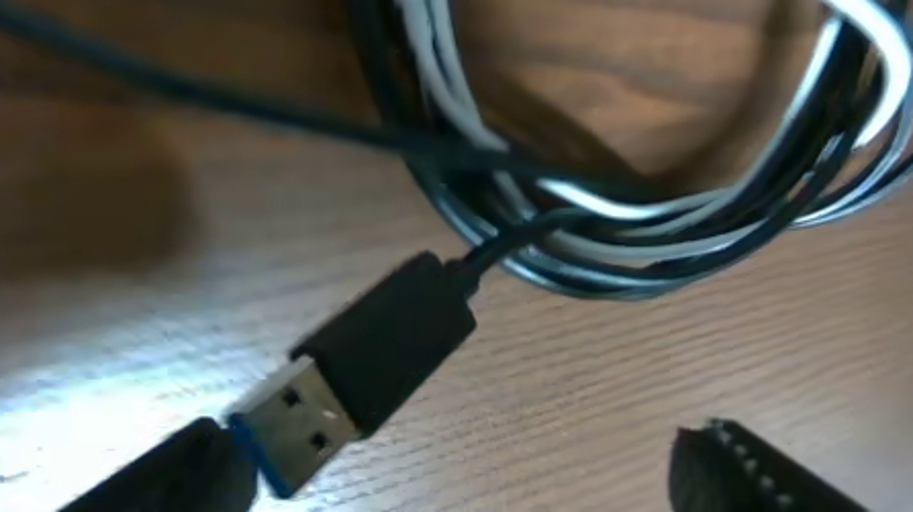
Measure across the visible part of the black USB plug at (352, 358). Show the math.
Real span: about 1.6 cm
Edge pixels: (323, 327), (399, 407)
Span in the image = sqrt((399 - 323)^2 + (407 - 327)^2) = 110 px
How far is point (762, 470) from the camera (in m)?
0.078
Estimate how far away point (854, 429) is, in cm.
23.8
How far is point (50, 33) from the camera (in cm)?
10.3
